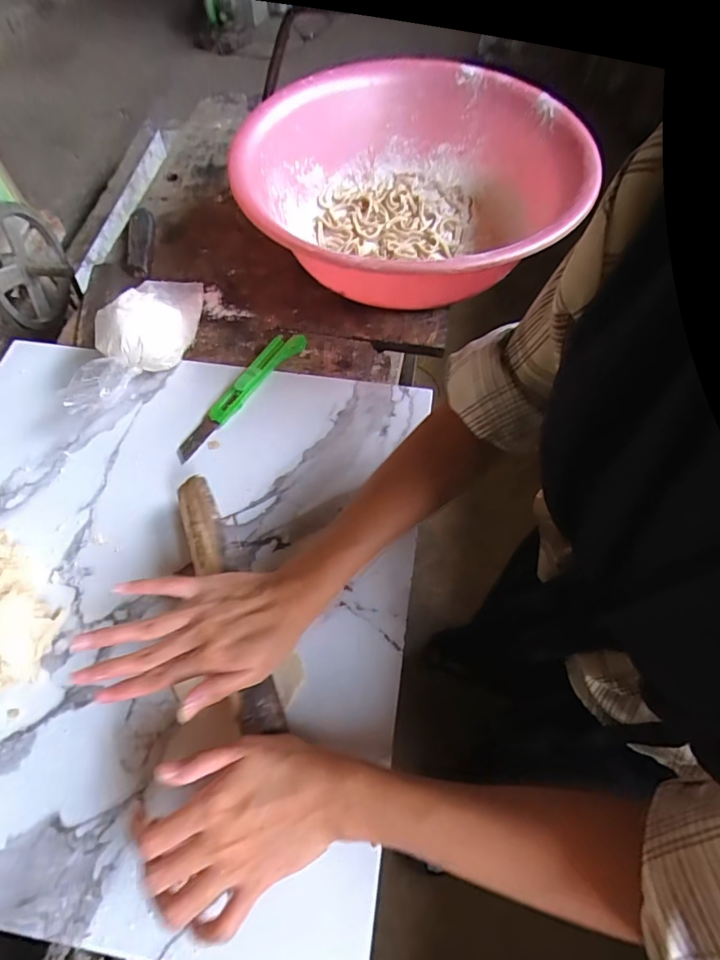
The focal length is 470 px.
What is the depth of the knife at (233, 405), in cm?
51.8
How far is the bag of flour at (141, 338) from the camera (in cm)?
52.2
